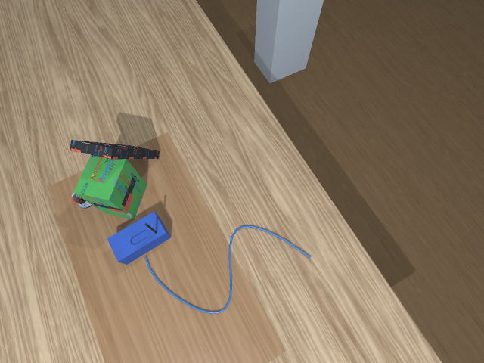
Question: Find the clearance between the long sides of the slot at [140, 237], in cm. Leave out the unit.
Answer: 1.7

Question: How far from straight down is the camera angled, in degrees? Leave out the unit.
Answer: 23

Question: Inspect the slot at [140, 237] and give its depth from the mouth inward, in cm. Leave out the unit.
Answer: 0.5

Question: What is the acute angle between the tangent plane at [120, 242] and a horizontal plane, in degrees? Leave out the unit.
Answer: 0

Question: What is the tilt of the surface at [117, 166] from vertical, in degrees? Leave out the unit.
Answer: 89

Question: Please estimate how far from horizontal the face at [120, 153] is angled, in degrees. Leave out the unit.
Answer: 90

